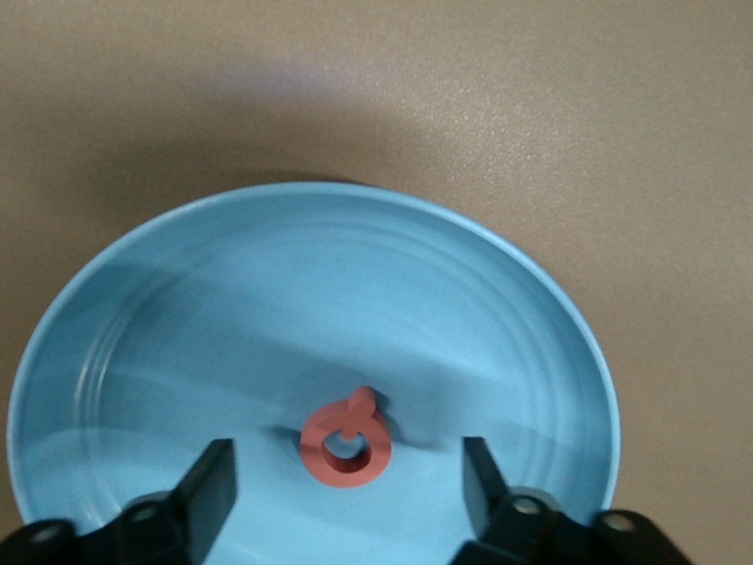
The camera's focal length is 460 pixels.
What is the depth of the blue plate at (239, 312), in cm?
13.6
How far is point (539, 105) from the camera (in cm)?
14.0
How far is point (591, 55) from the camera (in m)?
0.136
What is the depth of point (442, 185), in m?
0.146
